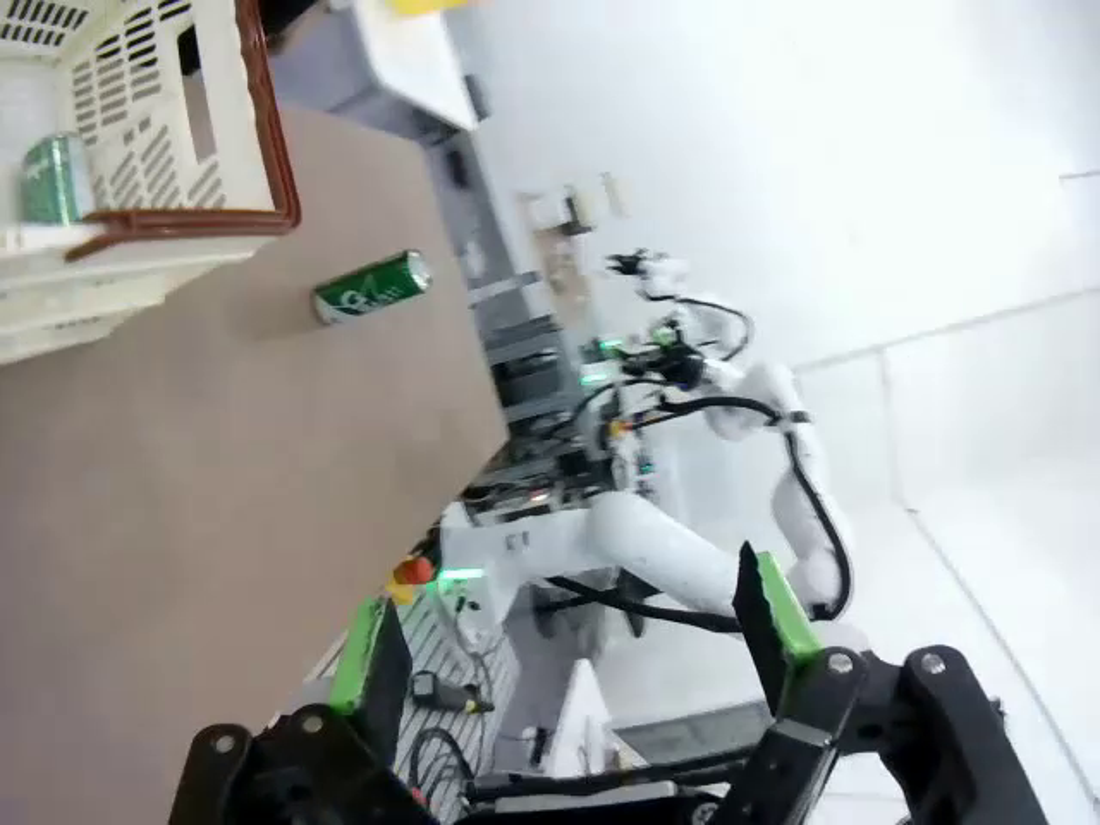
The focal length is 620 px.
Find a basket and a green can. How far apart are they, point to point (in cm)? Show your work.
Basket: at (155, 122), depth ≈ 32.5 cm
Green can: at (372, 289), depth ≈ 65.5 cm
Difference in the image plane ≈ 8.8 cm
Depth difference = 65.5 − 32.5 = 33.0 cm
Straight-line distance = √(difference in the image plane² + depth difference²) = √(8.8² + 33.0²) = 34.2 cm
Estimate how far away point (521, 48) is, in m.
3.621
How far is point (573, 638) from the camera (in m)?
4.388
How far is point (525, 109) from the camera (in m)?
3.808
